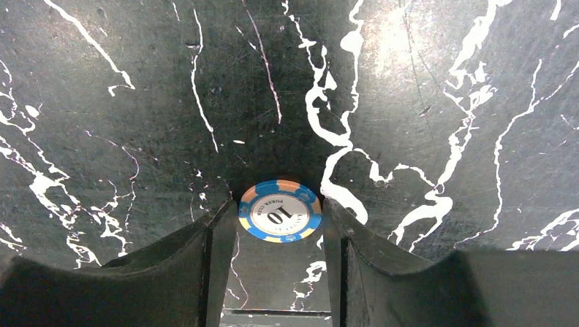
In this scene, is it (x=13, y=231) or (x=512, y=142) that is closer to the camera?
(x=512, y=142)

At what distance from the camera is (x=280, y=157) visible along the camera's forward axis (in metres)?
0.134

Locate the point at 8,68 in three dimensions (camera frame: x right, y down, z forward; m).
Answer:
(-0.099, -0.034, 0.112)

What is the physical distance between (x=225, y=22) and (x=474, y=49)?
0.083 meters

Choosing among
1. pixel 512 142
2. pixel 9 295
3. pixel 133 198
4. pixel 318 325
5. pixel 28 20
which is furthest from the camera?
pixel 318 325

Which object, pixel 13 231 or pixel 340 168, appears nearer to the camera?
pixel 340 168

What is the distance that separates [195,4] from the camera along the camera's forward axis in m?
0.099

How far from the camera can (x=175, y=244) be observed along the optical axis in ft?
0.293

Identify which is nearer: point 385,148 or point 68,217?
point 385,148

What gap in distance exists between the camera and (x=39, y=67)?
0.368ft

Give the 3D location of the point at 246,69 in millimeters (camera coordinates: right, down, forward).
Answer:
(-15, -33, 112)

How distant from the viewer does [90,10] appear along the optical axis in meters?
0.101

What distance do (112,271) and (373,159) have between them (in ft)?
0.340

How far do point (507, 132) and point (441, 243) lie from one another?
0.070 metres

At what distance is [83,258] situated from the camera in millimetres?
179

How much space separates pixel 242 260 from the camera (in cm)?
17.8

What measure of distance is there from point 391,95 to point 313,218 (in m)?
0.068

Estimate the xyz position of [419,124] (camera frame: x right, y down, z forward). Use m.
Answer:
(0.051, -0.015, 0.124)

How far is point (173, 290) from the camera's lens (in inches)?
2.82

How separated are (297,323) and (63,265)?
15.4 cm

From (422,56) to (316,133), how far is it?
0.047 m

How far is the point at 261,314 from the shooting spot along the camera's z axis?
0.218m

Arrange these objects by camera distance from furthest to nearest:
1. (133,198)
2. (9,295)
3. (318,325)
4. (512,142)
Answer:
(318,325) > (133,198) > (512,142) > (9,295)
